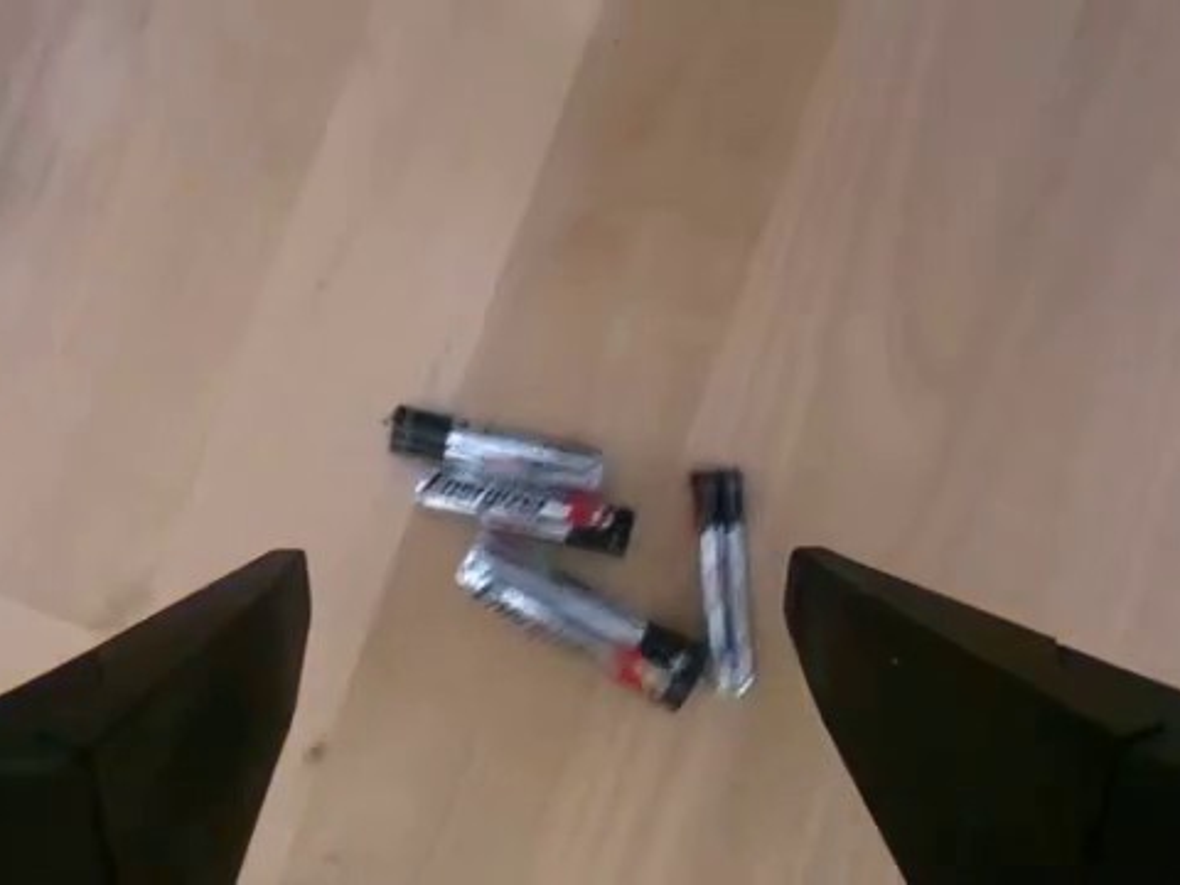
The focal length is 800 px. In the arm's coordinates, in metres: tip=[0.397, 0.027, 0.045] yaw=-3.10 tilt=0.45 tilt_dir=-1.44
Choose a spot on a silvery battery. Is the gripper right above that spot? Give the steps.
Silvery battery: pixel (650, 660)
Going straight down, the gripper lands at: (555, 571)
Gap right in the picture ≈ 0.018 m
Gap up in the picture ≈ -0.017 m
Picture right, in the arm's axes = (cos(yaw), sin(yaw)) = (cos(-3.10), sin(-3.10)) = (-0.999, -0.042)
Picture up, in the arm's axes = (-sin(yaw), cos(yaw)) = (0.042, -0.999)
Move = gap right × picture right + gap up × picture up = 0.018 × (-0.999, -0.042) + (-0.017) × (0.042, -0.999) = (-0.019, 0.016) m
Target = tip + move = (0.397, 0.027) + (-0.019, 0.016) = (0.378, 0.043) m
Length of the move = √((-0.019)² + 0.016²) = 0.025 m
Lined up (within 0.02 m)? 0.025 ≥ 0.02, so no
